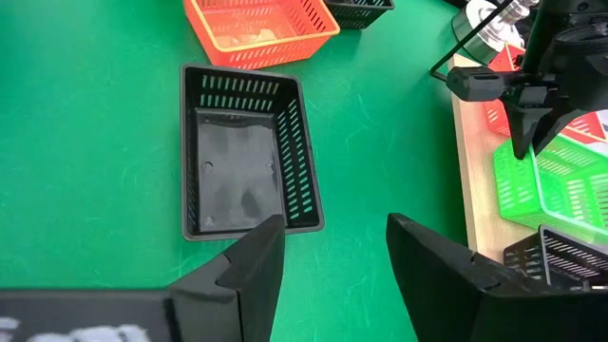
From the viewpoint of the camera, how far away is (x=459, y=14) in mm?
532

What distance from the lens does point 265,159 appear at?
1.042ft

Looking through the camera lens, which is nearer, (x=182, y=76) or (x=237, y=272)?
(x=237, y=272)

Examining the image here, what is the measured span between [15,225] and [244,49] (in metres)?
0.234

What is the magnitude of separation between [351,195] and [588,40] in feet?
0.769

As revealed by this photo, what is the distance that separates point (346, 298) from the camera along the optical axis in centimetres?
29.4

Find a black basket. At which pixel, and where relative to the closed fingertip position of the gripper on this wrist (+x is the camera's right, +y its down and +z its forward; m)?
[245,162], offset (-0.069, -0.029, 0.199)

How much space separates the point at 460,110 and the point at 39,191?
0.443m

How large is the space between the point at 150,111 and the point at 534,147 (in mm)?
397

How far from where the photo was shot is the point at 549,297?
43 mm

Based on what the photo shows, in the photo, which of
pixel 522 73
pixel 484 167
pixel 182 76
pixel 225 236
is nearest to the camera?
pixel 225 236

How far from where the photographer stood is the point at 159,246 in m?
0.254

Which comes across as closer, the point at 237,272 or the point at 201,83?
the point at 237,272

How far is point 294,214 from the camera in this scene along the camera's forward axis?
11.41 inches

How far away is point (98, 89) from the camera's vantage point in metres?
0.284

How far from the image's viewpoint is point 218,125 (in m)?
0.312

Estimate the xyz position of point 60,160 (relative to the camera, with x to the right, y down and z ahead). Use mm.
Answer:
(-201, -11, 251)

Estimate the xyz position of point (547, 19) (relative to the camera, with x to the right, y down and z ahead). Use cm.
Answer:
(20.5, -13.0, 25.7)
